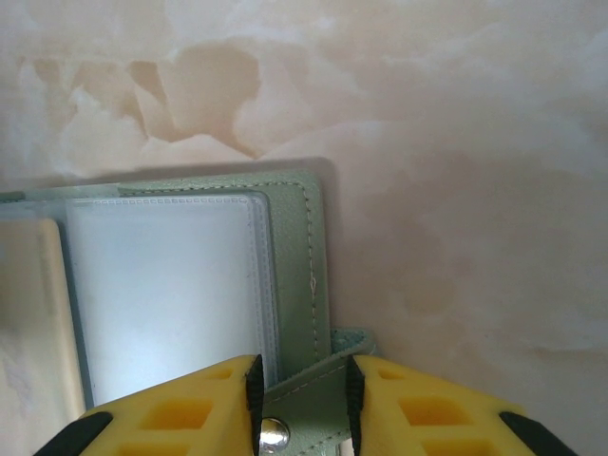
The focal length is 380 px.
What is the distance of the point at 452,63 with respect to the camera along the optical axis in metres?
0.080

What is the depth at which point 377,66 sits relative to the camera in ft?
0.277

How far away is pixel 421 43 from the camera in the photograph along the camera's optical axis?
0.081 metres

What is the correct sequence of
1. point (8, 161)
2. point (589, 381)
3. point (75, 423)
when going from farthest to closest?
1. point (8, 161)
2. point (589, 381)
3. point (75, 423)

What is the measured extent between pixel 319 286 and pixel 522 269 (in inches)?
1.83

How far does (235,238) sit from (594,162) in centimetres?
8.1

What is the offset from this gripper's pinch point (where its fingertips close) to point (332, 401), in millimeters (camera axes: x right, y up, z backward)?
(7, -9, -3)

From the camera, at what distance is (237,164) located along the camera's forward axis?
9.9 cm

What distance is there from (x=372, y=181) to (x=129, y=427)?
6.9 centimetres

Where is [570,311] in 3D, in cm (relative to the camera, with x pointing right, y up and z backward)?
(5.8, -1.7, -8.0)

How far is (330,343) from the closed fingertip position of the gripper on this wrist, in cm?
0.9

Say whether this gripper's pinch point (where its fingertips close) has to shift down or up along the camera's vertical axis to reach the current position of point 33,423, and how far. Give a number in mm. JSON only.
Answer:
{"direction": "down", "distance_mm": 30}

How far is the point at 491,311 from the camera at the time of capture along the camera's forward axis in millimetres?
85

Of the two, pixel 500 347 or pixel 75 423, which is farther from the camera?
pixel 500 347

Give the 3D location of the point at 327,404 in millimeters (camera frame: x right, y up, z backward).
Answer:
(6, -45, -97)

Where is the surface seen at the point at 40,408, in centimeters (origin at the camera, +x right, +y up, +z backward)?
(-8.8, -5.9, -12.3)

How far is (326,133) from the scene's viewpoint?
9.0 cm

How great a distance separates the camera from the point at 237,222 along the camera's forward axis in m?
0.096

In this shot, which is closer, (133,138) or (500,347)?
(500,347)

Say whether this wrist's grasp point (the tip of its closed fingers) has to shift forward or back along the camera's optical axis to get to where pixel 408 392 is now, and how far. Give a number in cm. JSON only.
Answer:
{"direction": "back", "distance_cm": 2.3}

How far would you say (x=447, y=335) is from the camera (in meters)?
0.089

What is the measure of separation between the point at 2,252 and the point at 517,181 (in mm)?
149

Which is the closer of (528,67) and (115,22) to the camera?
(528,67)

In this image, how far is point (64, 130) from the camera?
11.5 cm

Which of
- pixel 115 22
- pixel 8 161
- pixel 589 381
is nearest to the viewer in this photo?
pixel 589 381
